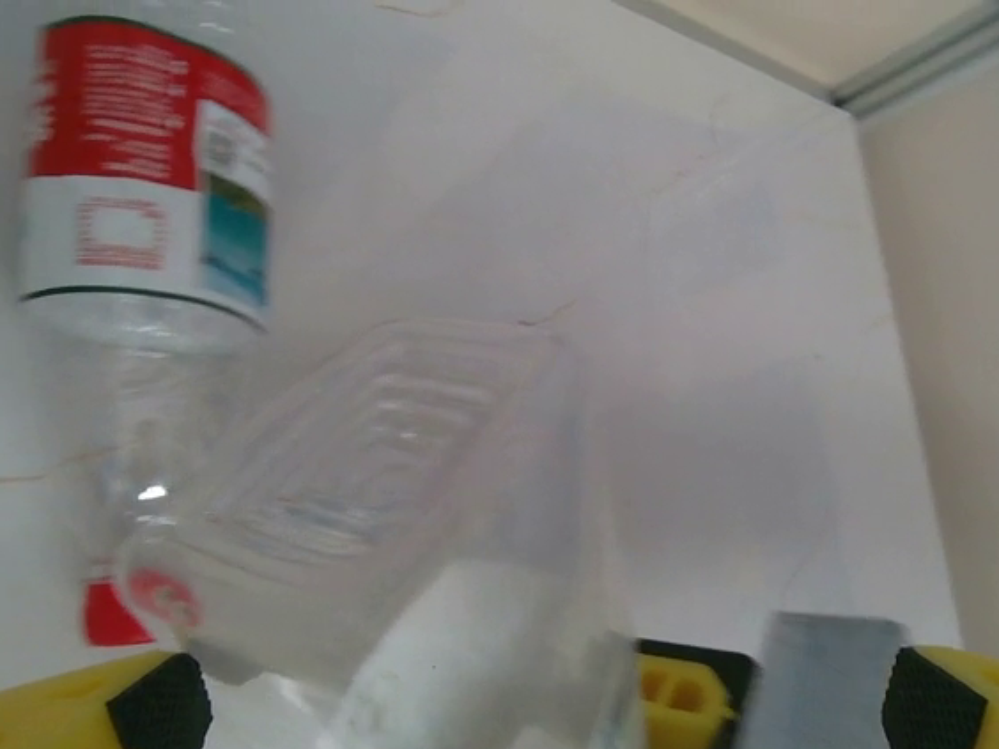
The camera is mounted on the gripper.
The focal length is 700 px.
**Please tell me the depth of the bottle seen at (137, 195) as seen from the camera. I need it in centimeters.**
20.6 centimeters, roughly.

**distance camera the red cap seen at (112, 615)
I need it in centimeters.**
I'd say 20.0 centimeters.

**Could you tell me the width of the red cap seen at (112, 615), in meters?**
Roughly 0.014 meters.

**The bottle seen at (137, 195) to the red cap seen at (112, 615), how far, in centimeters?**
Close to 12.4 centimeters.

